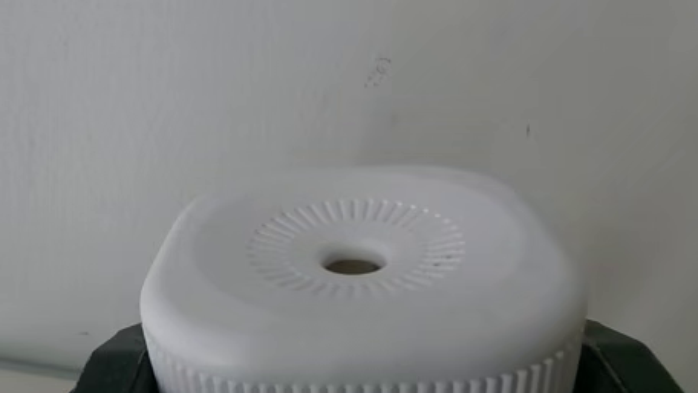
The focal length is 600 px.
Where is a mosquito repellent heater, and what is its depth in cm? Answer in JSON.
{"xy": [365, 358], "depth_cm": 6.2}
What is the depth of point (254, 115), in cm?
22.2
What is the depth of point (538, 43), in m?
0.217
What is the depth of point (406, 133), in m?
0.233
